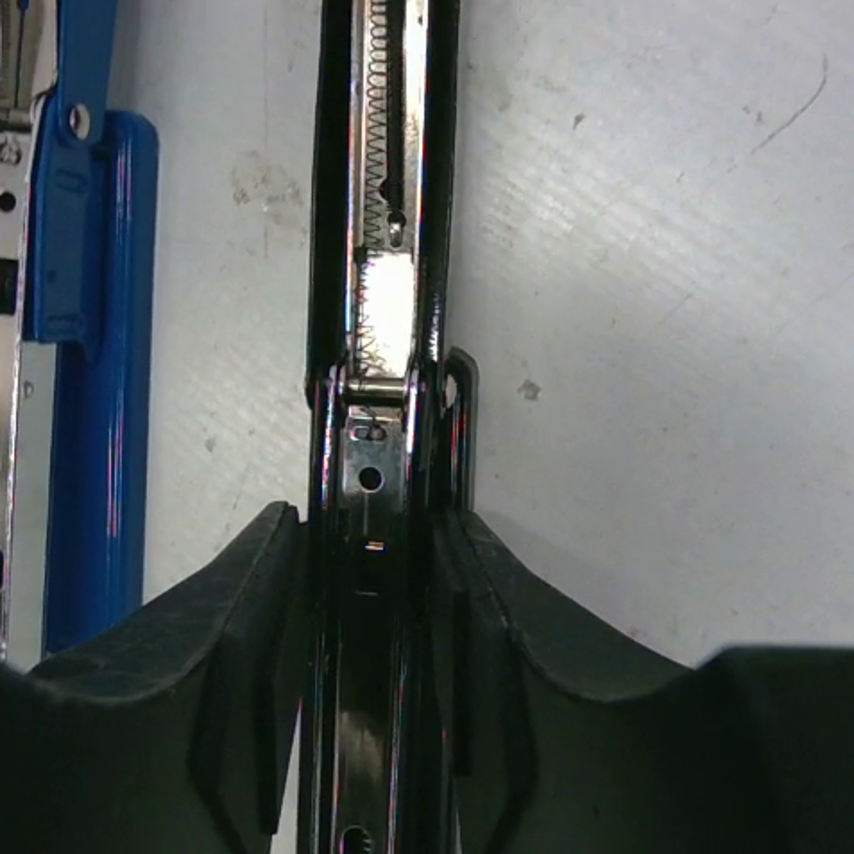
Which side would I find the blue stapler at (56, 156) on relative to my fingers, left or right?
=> left
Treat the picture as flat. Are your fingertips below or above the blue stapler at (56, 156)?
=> below
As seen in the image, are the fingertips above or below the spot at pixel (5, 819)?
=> above
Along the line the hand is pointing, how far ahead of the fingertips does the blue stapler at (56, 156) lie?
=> about 0.046 m
